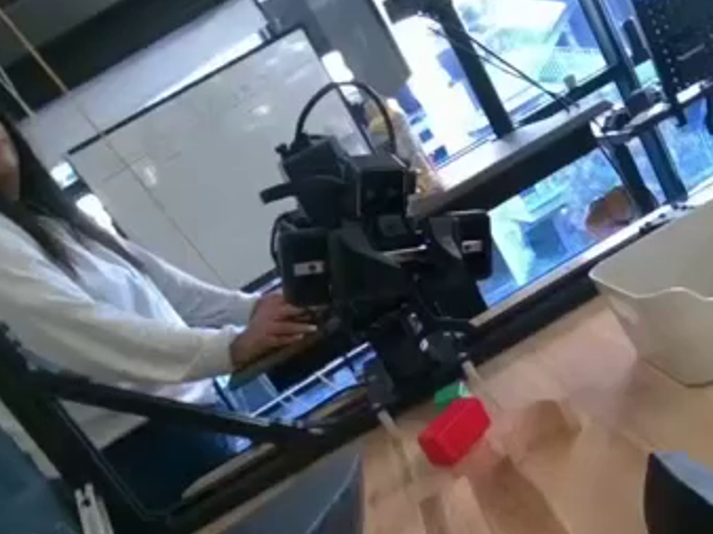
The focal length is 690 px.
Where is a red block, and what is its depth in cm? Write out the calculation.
Pixel: (460, 425)
Edge pixels: (428, 458), (482, 404)
Span in the image = √((482 - 428)² + (458 - 404)²) = 76 px
Real span ≈ 6.7 cm
Depth = focal length · real span / span in the image = 690 · 6.7 / 76 = 60.8 cm
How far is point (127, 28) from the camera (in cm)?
301.1
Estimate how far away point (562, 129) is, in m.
1.193
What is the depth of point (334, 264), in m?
0.577
